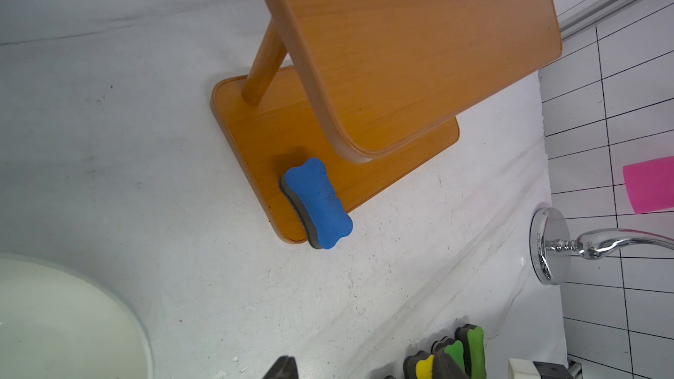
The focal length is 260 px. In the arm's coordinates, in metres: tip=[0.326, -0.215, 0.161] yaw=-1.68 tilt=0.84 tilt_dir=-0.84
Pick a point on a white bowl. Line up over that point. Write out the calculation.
White bowl: pixel (62, 357)
Spot straight below the gripper: (250, 302)
Error right in the image ≈ -0.103 m
Error up in the image ≈ -0.017 m
Image right, in the arm's axes = (cos(yaw), sin(yaw)) = (cos(-1.68), sin(-1.68)) = (-0.109, -0.994)
Image up, in the arm's axes = (-sin(yaw), cos(yaw)) = (0.994, -0.109)
Move = error right × image right + error up × image up = -0.103 × (-0.109, -0.994) + (-0.017) × (0.994, -0.109) = (-0.006, 0.104) m
Target = tip + move = (0.326, -0.215) + (-0.006, 0.104) = (0.320, -0.111) m
Length of the move = √((-0.006)² + 0.104²) = 0.104 m
Already lined up (within 0.02 m)? 0.104 ≥ 0.02, so no
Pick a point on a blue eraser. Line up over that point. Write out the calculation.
Blue eraser: pixel (307, 188)
Spot straight below the gripper: (250, 302)
Error right in the image ≈ 0.033 m
Error up in the image ≈ 0.086 m
Image right, in the arm's axes = (cos(yaw), sin(yaw)) = (cos(-1.68), sin(-1.68)) = (-0.109, -0.994)
Image up, in the arm's axes = (-sin(yaw), cos(yaw)) = (0.994, -0.109)
Move = error right × image right + error up × image up = 0.033 × (-0.109, -0.994) + 0.086 × (0.994, -0.109) = (0.082, -0.042) m
Target = tip + move = (0.326, -0.215) + (0.082, -0.042) = (0.408, -0.257) m
Length of the move = √(0.082² + (-0.042)²) = 0.092 m
Already lined up (within 0.02 m)? 0.092 ≥ 0.02, so no
